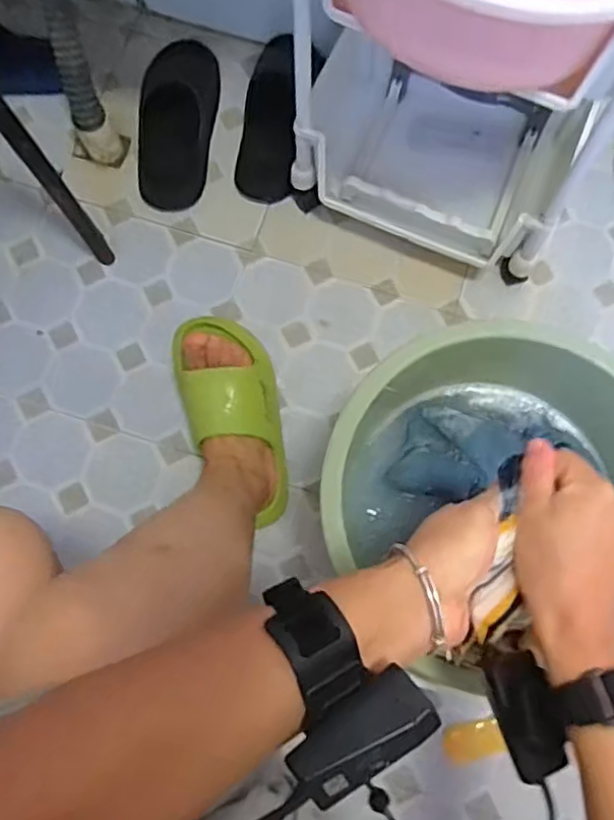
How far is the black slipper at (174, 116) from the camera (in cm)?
91.6
